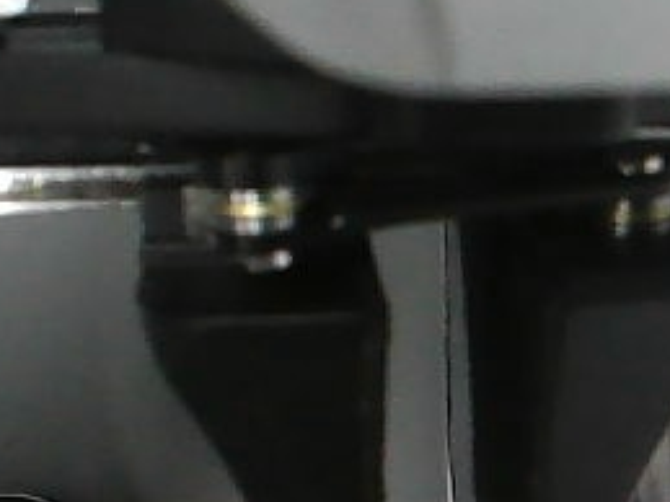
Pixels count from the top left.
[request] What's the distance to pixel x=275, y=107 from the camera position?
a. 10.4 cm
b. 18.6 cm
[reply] a
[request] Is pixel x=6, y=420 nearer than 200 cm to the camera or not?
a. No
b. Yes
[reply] b
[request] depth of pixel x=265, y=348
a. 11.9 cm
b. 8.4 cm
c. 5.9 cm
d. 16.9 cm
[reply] a
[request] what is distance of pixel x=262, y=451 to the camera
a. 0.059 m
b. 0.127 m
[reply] b
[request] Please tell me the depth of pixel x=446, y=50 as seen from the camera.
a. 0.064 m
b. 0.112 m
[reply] a
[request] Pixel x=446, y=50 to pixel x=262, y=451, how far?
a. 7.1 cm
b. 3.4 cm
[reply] a
